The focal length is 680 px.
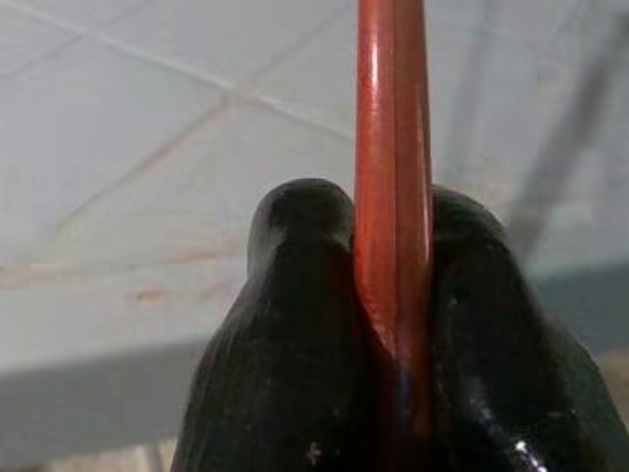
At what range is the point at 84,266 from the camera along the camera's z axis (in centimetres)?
21.9

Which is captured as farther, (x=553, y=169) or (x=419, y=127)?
(x=553, y=169)

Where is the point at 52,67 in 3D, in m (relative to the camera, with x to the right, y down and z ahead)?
(-0.132, -0.086, 0.340)

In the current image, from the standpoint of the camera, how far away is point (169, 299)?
0.673ft

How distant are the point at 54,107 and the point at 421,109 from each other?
10.51 inches

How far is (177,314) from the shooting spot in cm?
20.0

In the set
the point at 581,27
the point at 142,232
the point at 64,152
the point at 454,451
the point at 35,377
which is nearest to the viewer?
the point at 454,451

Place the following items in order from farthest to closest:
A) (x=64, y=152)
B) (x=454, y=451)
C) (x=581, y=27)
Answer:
(x=581, y=27)
(x=64, y=152)
(x=454, y=451)

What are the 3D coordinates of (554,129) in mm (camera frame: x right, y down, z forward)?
(93, -42, 260)

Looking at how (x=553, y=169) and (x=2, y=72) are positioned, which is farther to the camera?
(x=2, y=72)

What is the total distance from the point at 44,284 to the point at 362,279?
0.558 ft

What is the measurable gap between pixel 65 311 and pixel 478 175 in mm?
143

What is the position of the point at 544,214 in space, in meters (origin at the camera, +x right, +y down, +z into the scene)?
(0.076, -0.007, 0.222)

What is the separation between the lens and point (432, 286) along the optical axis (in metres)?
0.070

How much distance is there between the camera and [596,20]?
33.1 cm

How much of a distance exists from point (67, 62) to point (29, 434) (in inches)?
8.13

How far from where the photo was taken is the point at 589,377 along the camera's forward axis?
62 millimetres

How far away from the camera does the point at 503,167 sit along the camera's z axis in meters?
0.243

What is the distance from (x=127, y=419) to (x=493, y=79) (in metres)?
0.201

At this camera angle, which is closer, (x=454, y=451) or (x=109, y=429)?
(x=454, y=451)

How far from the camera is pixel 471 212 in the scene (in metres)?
0.078

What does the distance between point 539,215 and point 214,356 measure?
17.6cm

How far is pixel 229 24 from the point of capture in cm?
36.4
